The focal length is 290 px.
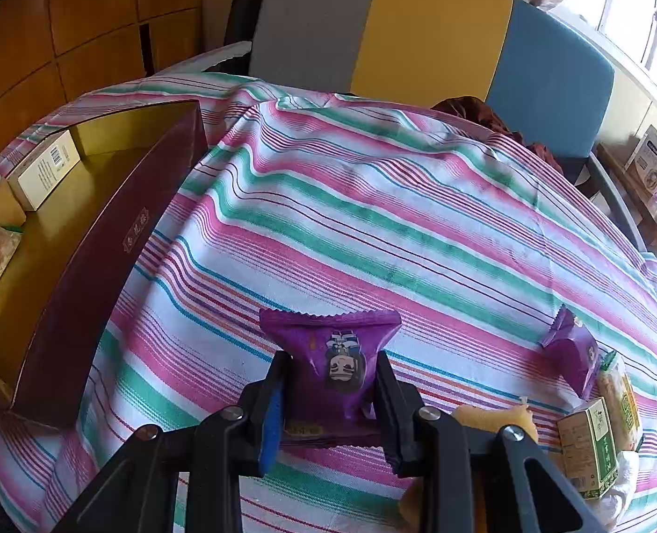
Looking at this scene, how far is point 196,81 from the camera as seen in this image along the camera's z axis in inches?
14.40

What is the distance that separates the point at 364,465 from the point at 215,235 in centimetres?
16.9

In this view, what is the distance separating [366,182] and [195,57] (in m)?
0.785

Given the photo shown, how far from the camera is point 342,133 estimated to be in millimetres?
287

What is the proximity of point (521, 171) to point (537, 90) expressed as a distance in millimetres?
561

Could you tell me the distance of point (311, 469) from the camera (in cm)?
11.2

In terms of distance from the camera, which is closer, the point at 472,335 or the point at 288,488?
the point at 288,488

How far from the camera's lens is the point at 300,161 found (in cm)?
24.1

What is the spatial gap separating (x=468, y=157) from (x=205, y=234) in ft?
0.862

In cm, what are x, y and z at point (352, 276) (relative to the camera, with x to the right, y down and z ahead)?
(1.5, 0.7, 18.2)

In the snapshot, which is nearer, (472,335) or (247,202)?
(472,335)

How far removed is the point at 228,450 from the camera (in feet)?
0.202

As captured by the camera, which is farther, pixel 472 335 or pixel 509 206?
pixel 509 206

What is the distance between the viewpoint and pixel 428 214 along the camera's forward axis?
228mm

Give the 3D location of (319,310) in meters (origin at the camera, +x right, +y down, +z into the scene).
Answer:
(-0.005, 0.026, 0.164)

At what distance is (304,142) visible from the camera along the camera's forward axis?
0.890 feet

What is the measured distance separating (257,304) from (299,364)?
7.0 centimetres

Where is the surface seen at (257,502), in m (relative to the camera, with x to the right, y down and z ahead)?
(-0.034, 0.110, 0.097)

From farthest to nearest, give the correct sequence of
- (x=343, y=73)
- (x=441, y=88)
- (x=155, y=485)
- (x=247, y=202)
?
(x=343, y=73)
(x=441, y=88)
(x=247, y=202)
(x=155, y=485)

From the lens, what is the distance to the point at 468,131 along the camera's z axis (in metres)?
0.321

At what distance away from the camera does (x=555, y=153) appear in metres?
0.593

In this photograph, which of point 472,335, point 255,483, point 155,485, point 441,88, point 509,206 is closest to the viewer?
point 155,485

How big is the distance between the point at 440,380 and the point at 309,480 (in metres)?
0.091
